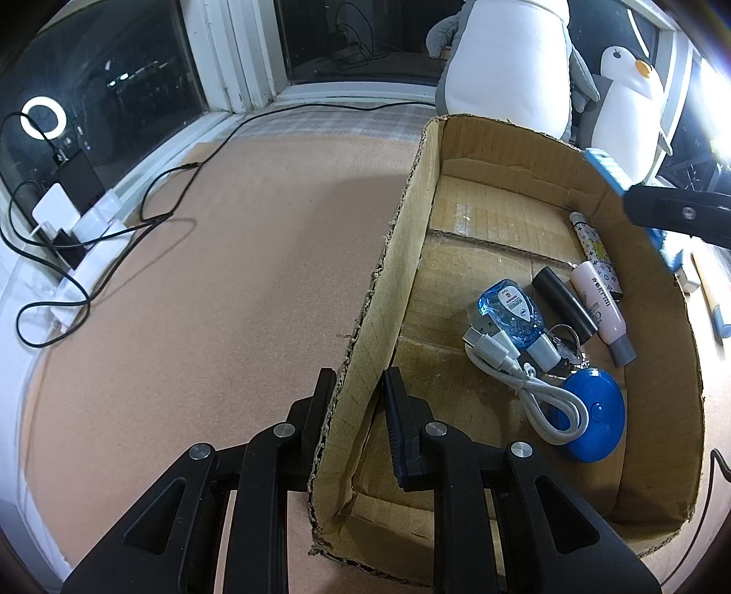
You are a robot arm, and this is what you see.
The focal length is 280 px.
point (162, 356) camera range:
15.0 cm
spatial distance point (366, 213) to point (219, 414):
16.8 cm
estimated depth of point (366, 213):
20.4 cm
